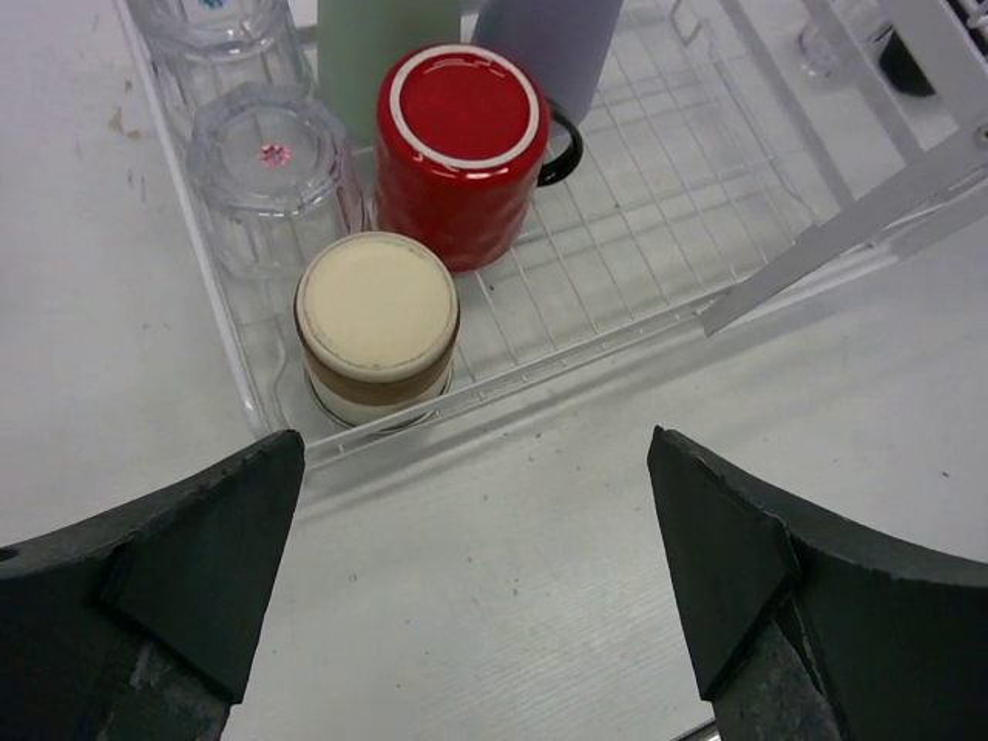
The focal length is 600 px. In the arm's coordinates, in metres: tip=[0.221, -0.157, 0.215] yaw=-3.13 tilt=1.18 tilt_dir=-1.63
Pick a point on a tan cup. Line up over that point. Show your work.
Tan cup: pixel (378, 324)
Where the gripper would land: (425, 535)
Error right in the picture: about -0.028 m
Error up in the picture: about 0.072 m
Picture right, in the arm's axes = (cos(yaw), sin(yaw)) = (cos(-3.13), sin(-3.13)) = (-1.000, -0.012)
Picture up, in the arm's axes = (-sin(yaw), cos(yaw)) = (0.012, -1.000)
Move = error right * picture right + error up * picture up = -0.028 * (-1.000, -0.012) + 0.072 * (0.012, -1.000) = (0.029, -0.072) m
Target = tip + move = (0.221, -0.157) + (0.029, -0.072) = (0.250, -0.229) m
Distance to move = sqrt(0.029^2 + (-0.072)^2) = 0.078 m
Lined up before moving (within 0.02 m)? 0.078 >= 0.02, so no
